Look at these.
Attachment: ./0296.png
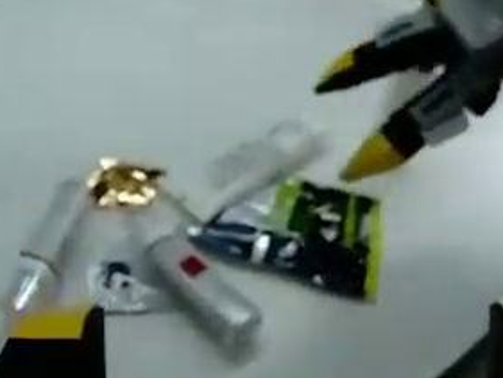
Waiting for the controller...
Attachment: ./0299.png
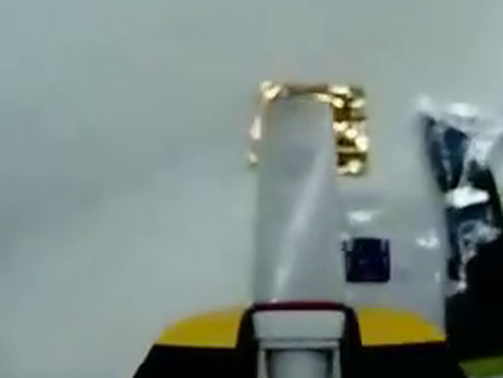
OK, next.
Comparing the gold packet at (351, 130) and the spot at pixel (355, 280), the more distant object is the gold packet at (351, 130).
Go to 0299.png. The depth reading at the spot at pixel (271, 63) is 235 millimetres.
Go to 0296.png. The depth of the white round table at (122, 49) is 541 millimetres.
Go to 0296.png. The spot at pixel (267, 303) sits 256 millimetres from the camera.
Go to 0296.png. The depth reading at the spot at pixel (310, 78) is 546 millimetres.
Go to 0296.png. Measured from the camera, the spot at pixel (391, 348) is 235 millimetres away.
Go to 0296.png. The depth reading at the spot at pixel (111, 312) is 232 millimetres.
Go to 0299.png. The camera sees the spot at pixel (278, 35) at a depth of 251 millimetres.
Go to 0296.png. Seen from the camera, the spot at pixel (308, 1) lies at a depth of 958 millimetres.
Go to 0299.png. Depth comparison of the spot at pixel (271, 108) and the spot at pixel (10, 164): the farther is the spot at pixel (10, 164).
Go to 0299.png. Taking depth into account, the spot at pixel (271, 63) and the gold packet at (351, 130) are 72 millimetres apart.
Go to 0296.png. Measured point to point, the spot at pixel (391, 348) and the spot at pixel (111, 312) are 189 millimetres apart.
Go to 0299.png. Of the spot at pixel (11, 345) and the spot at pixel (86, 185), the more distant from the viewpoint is the spot at pixel (86, 185).
